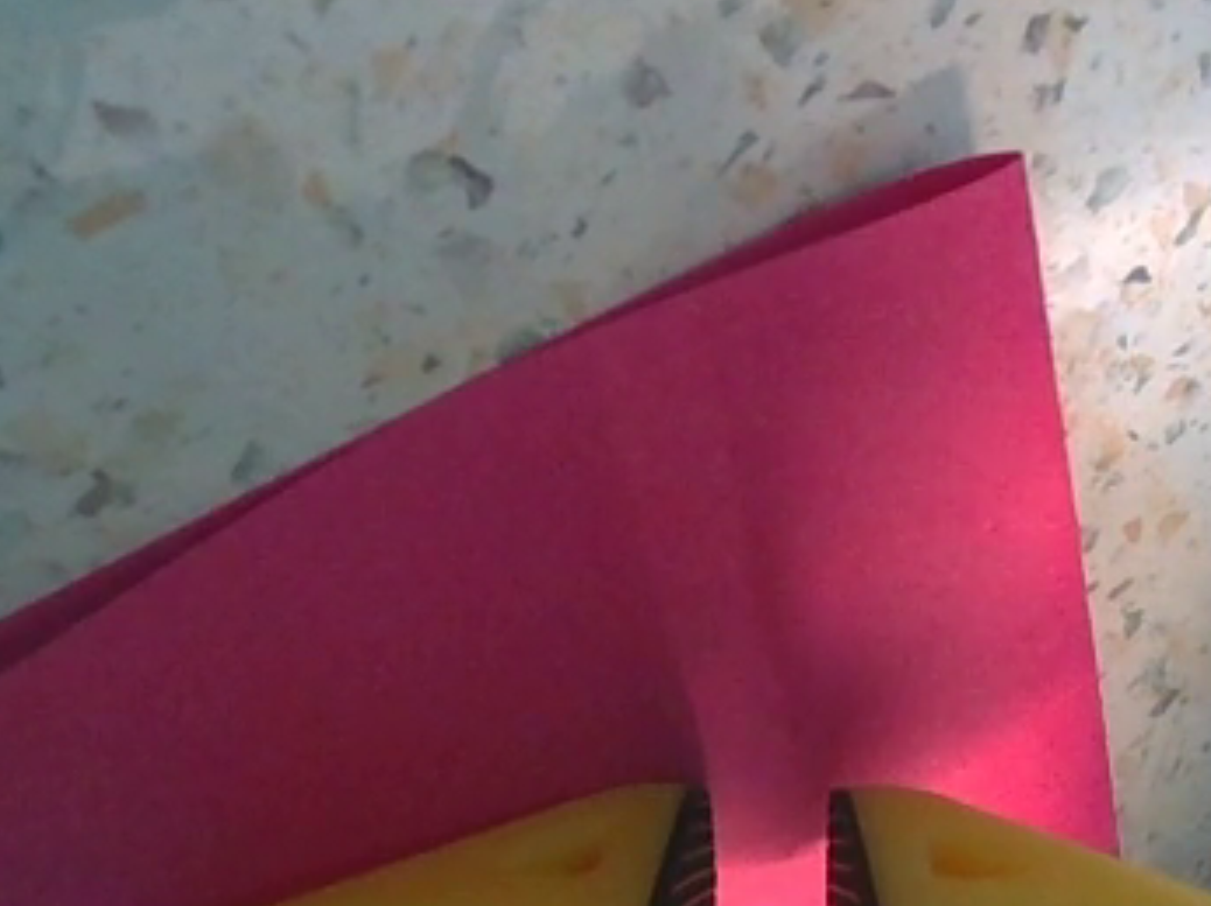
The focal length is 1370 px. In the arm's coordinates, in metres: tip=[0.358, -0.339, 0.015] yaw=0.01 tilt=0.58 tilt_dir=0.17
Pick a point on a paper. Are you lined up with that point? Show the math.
Paper: at (740, 543)
Going straight down, the gripper lands at: (757, 841)
Gap right in the image: about -0.002 m
Gap up in the image: about 0.024 m
Image right, in the arm's axes = (cos(yaw), sin(yaw)) = (cos(0.01), sin(0.01)) = (1.000, 0.010)
Image up, in the arm's axes = (-sin(yaw), cos(yaw)) = (-0.010, 1.000)
Move = gap right * image right + gap up * image up = -0.002 * (1.000, 0.010) + 0.024 * (-0.010, 1.000) = (-0.002, 0.024) m
Target = tip + move = (0.358, -0.339) + (-0.002, 0.024) = (0.356, -0.315) m
Distance to move = sqrt((-0.002)^2 + 0.024^2) = 0.024 m
Lined up (within 0.02 m)? 0.024 >= 0.02, so no
